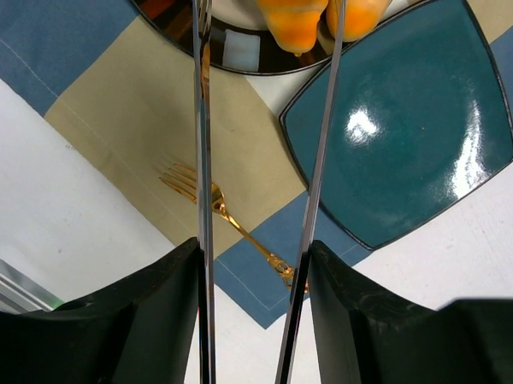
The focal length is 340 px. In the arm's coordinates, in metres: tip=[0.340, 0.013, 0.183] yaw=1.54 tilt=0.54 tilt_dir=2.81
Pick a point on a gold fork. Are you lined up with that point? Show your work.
Gold fork: at (179, 177)
Where the gripper would land: (230, 159)
Offset right in the image ≈ -0.046 m
Offset up in the image ≈ -0.014 m
Image right, in the arm's axes = (cos(yaw), sin(yaw)) = (cos(1.54), sin(1.54)) = (0.031, 1.000)
Image up, in the arm's axes = (-sin(yaw), cos(yaw)) = (-1.000, 0.031)
Move = offset right × image right + offset up × image up = -0.046 × (0.031, 1.000) + (-0.014) × (-1.000, 0.031) = (0.013, -0.046) m
Goal = tip + move = (0.340, 0.013) + (0.013, -0.046) = (0.353, -0.033) m
Distance to move = √(0.013² + (-0.046)²) = 0.048 m
Lined up (within 0.02 m)? 0.048 ≥ 0.02, so no
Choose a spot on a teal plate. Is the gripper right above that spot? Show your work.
Teal plate: at (422, 134)
Where the gripper would land: (230, 159)
Offset right in the image ≈ 0.170 m
Offset up in the image ≈ 0.023 m
Image right, in the arm's axes = (cos(yaw), sin(yaw)) = (cos(1.54), sin(1.54)) = (0.031, 1.000)
Image up, in the arm's axes = (-sin(yaw), cos(yaw)) = (-1.000, 0.031)
Move = offset right × image right + offset up × image up = 0.170 × (0.031, 1.000) + 0.023 × (-1.000, 0.031) = (-0.018, 0.171) m
Goal = tip + move = (0.340, 0.013) + (-0.018, 0.171) = (0.322, 0.184) m
Distance to move = √((-0.018)² + 0.171²) = 0.172 m
Lined up (within 0.02 m)? 0.172 ≥ 0.02, so no
